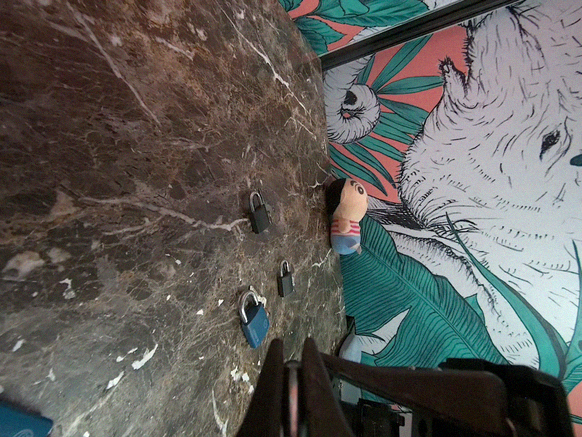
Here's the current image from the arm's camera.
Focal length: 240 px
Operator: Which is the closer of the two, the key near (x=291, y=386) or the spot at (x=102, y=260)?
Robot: the key near (x=291, y=386)
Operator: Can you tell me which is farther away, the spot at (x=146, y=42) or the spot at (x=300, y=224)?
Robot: the spot at (x=300, y=224)
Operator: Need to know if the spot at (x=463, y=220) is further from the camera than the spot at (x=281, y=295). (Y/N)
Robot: Y
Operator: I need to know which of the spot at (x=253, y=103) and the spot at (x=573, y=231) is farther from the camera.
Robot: the spot at (x=573, y=231)
